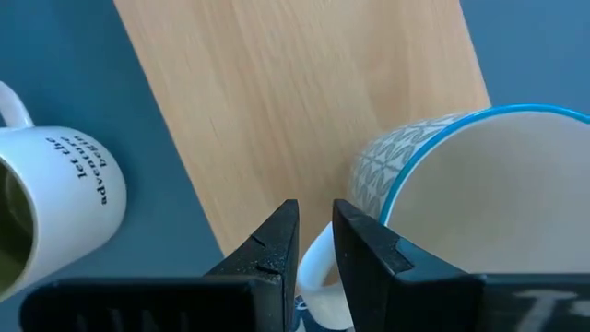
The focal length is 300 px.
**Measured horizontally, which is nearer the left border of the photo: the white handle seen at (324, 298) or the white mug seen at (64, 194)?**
The white mug.

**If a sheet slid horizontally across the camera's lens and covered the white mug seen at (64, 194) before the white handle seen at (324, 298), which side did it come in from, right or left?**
Left.

